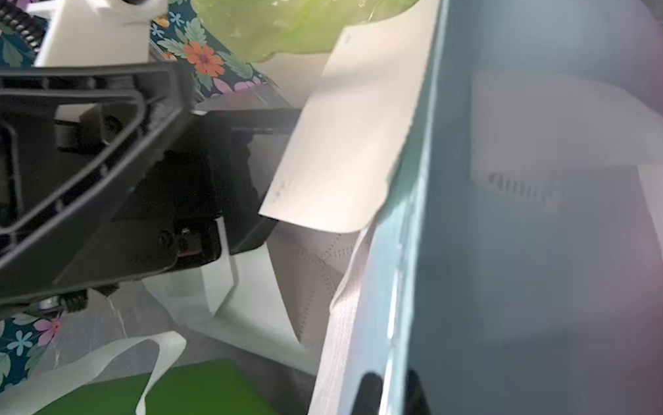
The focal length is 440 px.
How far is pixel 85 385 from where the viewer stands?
1.150 feet

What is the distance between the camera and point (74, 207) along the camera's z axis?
124 millimetres

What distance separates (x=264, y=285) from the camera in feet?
1.221

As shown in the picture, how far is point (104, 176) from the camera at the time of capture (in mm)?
122

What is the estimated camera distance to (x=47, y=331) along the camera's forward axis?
825 mm

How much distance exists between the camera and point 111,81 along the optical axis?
4.94 inches

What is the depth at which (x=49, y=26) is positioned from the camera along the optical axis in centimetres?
18.4

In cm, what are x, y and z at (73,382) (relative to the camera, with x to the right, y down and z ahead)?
(-16.2, 10.1, 31.8)

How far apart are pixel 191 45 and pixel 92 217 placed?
0.873 meters

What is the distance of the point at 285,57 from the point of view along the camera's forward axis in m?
0.271

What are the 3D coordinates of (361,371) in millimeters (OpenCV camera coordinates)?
(7, 32, 98)

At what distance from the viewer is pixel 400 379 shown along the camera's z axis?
0.076 meters

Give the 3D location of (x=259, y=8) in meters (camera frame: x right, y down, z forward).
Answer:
(-0.041, -0.108, 0.249)
